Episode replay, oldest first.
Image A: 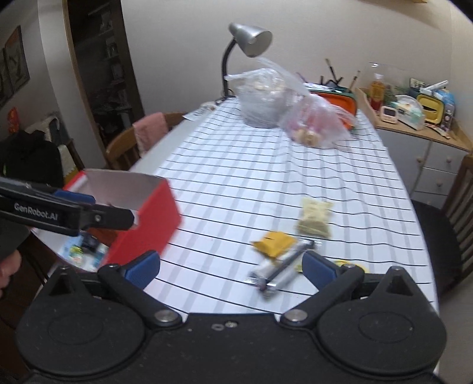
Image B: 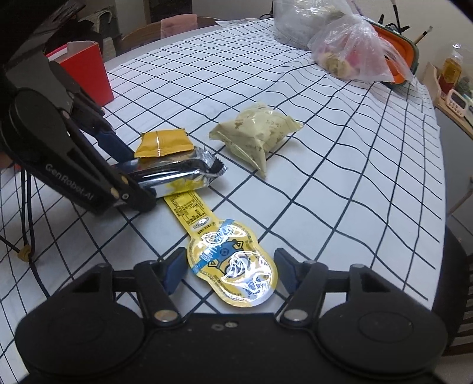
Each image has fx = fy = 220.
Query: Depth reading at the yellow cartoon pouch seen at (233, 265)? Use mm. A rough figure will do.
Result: approximately 145 mm
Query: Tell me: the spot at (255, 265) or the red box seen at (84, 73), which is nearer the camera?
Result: the spot at (255, 265)
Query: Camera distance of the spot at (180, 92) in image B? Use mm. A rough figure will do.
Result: approximately 306 mm
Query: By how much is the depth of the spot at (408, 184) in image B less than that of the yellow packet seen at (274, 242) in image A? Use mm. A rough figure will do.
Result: 136 mm
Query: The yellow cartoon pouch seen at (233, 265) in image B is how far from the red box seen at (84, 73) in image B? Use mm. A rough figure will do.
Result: approximately 332 mm
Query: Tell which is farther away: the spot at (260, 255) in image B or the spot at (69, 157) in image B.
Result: the spot at (260, 255) in image B
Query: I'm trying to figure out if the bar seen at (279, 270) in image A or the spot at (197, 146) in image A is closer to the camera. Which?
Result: the bar seen at (279, 270) in image A
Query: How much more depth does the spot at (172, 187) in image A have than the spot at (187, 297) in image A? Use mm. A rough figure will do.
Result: approximately 220 mm
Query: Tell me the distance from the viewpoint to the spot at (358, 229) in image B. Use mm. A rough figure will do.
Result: approximately 175 mm
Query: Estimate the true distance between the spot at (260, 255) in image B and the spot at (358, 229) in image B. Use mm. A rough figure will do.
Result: approximately 102 mm
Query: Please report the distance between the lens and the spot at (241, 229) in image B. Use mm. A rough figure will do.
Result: approximately 157 mm
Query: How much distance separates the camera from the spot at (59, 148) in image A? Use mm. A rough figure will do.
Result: approximately 1444 mm
